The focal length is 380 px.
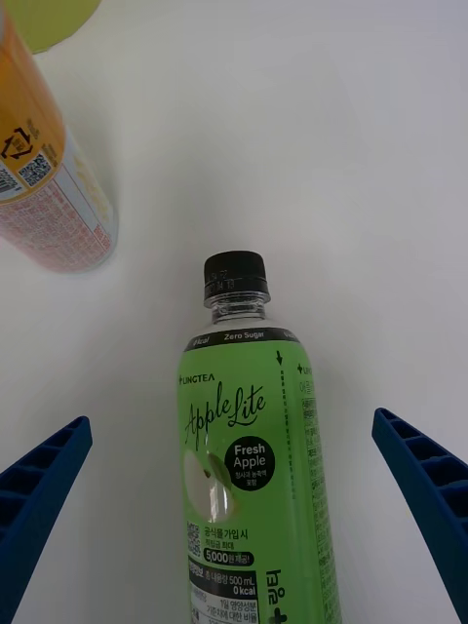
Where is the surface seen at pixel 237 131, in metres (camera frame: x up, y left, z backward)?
(0.116, -0.003, -0.243)

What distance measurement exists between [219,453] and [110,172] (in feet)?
0.584

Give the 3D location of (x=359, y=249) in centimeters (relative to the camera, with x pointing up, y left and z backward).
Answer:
(3.9, -7.7, -23.2)

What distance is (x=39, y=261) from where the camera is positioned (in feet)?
0.638

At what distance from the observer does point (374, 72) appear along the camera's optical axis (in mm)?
259

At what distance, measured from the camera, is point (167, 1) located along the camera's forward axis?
26.0 centimetres

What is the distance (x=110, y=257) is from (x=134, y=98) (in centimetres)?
10.8

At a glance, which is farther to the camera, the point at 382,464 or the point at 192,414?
the point at 382,464

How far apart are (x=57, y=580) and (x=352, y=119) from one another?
31.5cm

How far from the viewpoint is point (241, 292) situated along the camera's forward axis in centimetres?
17.5

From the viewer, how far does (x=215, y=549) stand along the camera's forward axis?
0.468 feet

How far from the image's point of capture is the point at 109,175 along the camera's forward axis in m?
0.231

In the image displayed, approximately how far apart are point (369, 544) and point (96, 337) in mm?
183

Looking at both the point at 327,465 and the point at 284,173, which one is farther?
the point at 284,173

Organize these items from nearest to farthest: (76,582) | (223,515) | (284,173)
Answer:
(223,515) < (76,582) < (284,173)

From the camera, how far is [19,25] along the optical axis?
0.724 ft

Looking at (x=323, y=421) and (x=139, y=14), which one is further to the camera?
(x=139, y=14)

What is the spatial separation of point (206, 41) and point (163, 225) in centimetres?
13.7

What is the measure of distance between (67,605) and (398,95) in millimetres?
357

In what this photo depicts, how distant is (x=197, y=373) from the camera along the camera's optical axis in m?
0.158

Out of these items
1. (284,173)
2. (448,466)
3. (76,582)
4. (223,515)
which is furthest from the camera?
(284,173)

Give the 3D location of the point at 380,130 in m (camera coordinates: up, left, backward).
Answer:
(0.121, -0.098, -0.250)

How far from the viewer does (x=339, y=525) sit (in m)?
0.200
